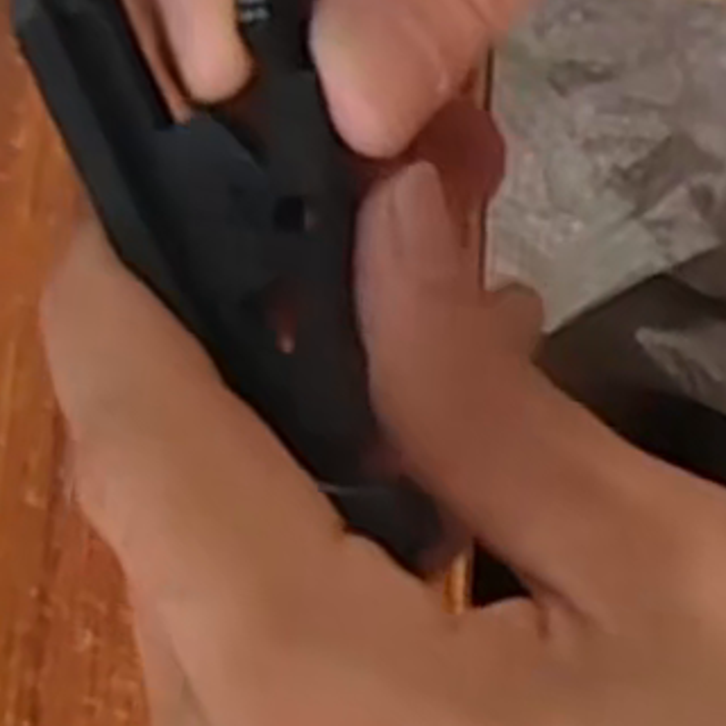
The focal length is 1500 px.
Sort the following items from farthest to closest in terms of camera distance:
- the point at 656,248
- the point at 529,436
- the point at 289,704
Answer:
1. the point at 656,248
2. the point at 529,436
3. the point at 289,704

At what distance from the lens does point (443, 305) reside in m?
0.156

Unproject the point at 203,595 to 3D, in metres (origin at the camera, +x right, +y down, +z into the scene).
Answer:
(-0.014, 0.020, 0.131)

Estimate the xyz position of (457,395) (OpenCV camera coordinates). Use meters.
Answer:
(0.009, 0.003, 0.150)

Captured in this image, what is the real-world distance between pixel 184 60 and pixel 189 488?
0.049 meters

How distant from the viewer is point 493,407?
0.150 metres

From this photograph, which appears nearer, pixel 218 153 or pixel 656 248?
pixel 218 153

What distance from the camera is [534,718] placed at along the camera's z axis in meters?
0.124

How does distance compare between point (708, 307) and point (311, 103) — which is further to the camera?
point (708, 307)

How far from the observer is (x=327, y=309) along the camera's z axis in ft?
0.509

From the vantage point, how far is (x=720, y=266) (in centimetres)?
38.0

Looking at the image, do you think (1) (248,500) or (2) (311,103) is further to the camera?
(2) (311,103)

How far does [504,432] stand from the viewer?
0.148 metres

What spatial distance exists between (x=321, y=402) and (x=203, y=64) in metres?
0.037

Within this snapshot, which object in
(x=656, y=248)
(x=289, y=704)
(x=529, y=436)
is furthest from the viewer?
(x=656, y=248)

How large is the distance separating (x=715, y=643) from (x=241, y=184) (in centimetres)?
6.7

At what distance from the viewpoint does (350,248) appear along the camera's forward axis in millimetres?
156

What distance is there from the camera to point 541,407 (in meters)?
0.151

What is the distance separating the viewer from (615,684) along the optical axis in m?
0.132

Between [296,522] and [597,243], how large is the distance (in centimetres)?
25.0

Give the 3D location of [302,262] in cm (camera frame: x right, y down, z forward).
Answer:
(-0.6, -1.0, 15.6)

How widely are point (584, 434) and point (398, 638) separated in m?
0.036
